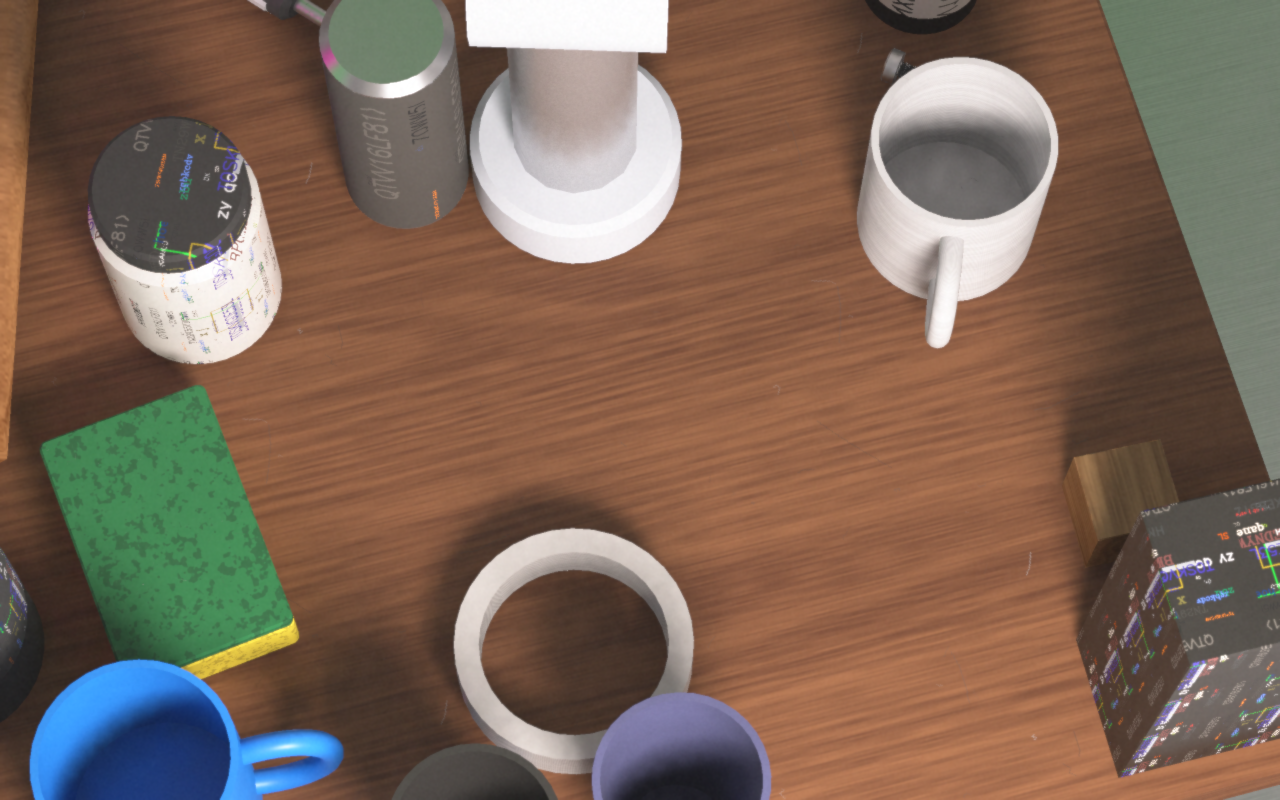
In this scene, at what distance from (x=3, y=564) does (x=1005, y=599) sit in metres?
0.403

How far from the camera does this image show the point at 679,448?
128.5 centimetres

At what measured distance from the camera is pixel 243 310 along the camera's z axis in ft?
4.132

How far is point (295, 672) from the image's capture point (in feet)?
4.101

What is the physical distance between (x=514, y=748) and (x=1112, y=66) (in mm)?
404

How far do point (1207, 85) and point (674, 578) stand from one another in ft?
3.045

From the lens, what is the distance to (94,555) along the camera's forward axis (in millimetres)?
1234

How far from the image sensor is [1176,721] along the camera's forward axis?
116.3 cm

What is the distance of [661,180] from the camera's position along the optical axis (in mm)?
1291

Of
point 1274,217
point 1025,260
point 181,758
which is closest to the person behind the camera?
point 181,758

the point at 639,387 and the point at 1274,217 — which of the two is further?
the point at 1274,217

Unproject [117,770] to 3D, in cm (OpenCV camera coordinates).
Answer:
(-20.9, 14.8, 123.1)

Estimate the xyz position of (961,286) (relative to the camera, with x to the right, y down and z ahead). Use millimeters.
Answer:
(135, -48, 1295)

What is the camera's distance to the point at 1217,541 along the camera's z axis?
1.098 meters

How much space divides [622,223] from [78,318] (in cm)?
23.4

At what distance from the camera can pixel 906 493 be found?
1279 millimetres

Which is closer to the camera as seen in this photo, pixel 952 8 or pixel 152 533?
pixel 152 533
